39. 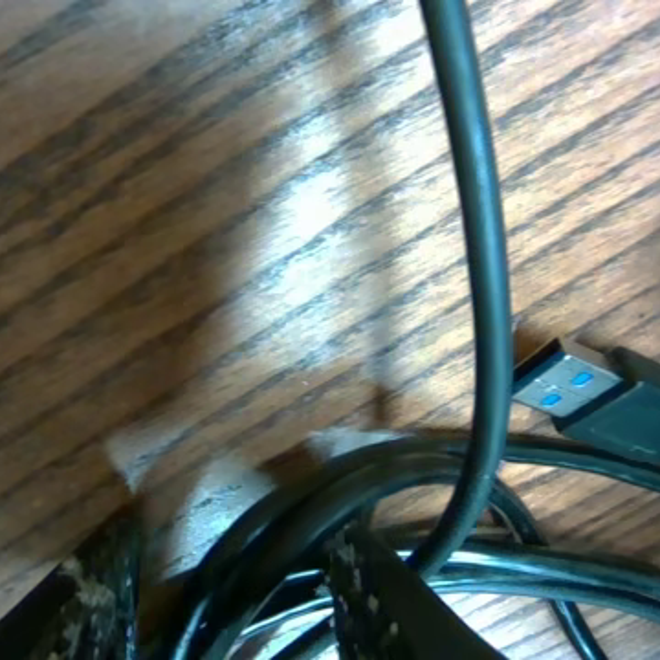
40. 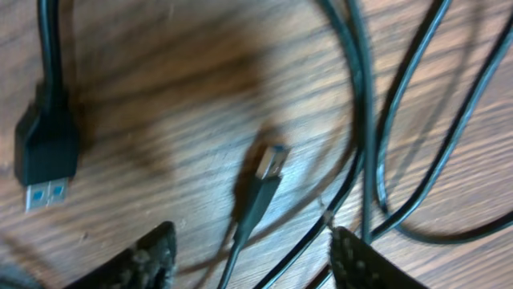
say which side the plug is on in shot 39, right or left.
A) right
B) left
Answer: A
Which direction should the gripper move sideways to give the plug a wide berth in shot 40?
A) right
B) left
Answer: A
